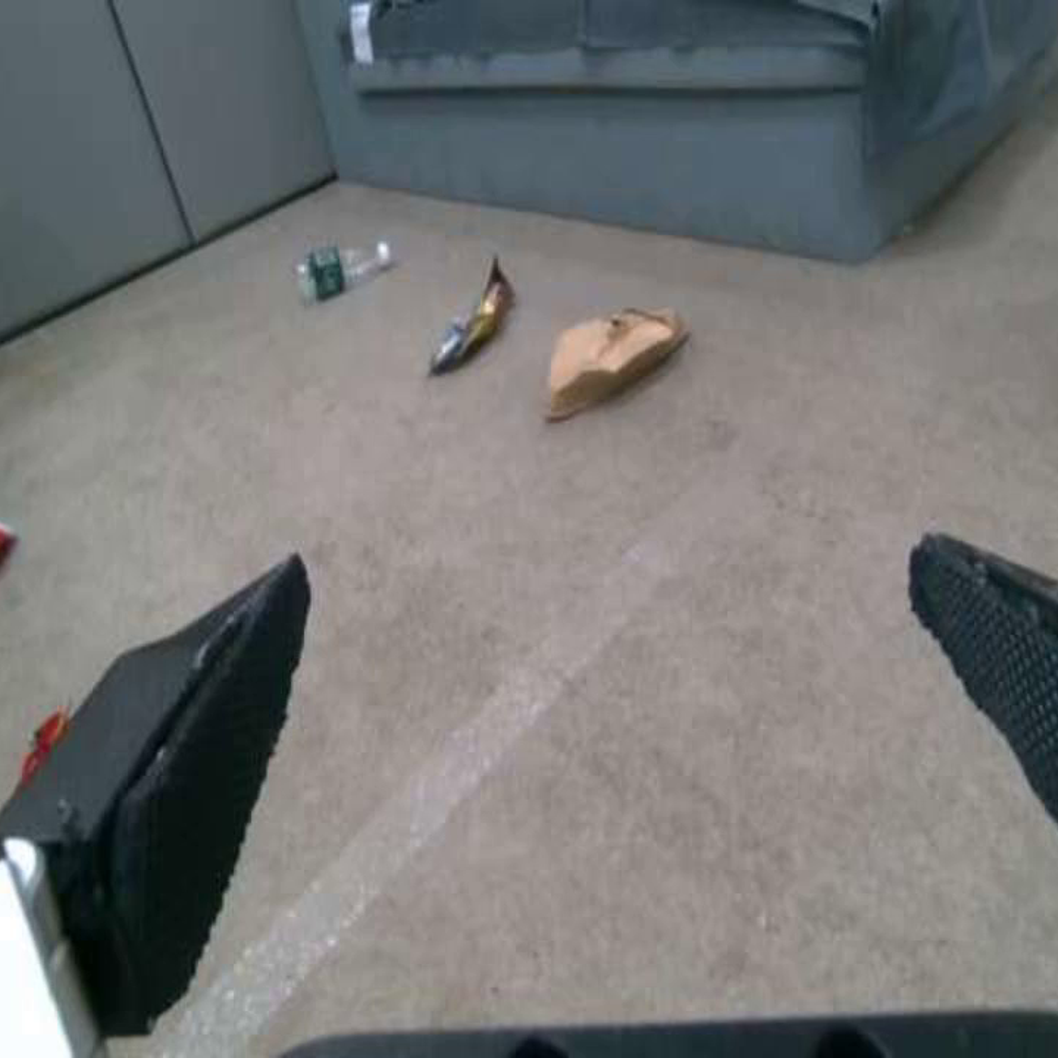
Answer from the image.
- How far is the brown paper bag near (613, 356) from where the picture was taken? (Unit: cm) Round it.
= 80
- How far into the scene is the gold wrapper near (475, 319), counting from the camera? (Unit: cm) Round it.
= 94
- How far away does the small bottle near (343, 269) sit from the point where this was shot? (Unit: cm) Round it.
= 124
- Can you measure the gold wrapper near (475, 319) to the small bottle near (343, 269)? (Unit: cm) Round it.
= 42
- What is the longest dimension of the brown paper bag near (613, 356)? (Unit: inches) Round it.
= 7
